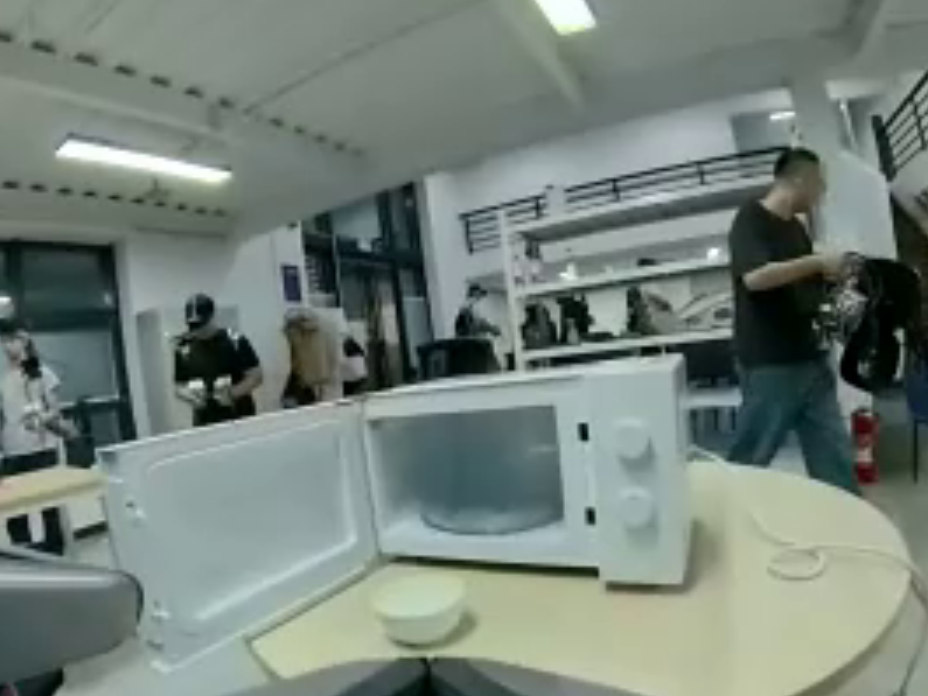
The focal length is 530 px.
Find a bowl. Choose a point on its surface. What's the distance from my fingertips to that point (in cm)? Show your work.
Where the fingertips would meet: pixel (403, 652), depth ≈ 10.7 cm
Bowl: pixel (425, 617), depth ≈ 52.4 cm
Forward = object depth − fingertip depth = 52.4 − 10.7 = 41.7 cm
Right of the fingertips ≈ -0.4 cm
Down from the fingertips ≈ 16.8 cm
Straight-line distance = √(forward² + right² + down²) = √(41.7² + (-0.4)² + 16.8²) = 45.0 cm
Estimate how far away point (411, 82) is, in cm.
314.2
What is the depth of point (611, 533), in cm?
58.7
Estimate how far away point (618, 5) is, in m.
2.449
